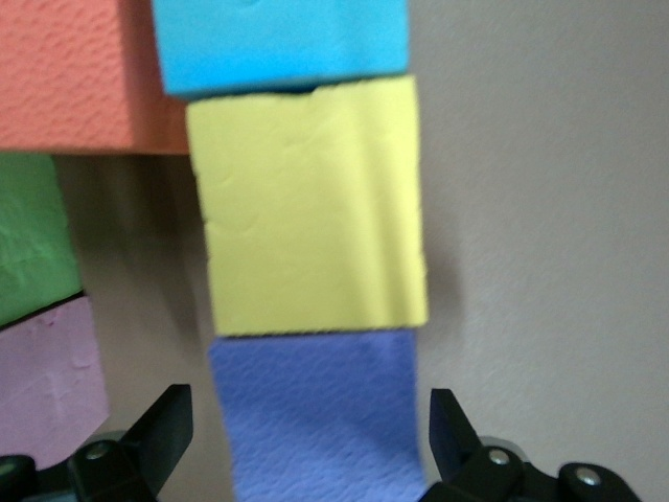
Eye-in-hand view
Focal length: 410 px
If the gripper were directly over the light blue block at (220, 46) but should be over the pebbled orange block at (82, 89), which way should it shift to correct the error, left or right?
Answer:
left
After a 90-degree clockwise rotation of the image, is the light blue block at (220, 46) positioned below or above the pebbled orange block at (82, 89)?
Answer:
below
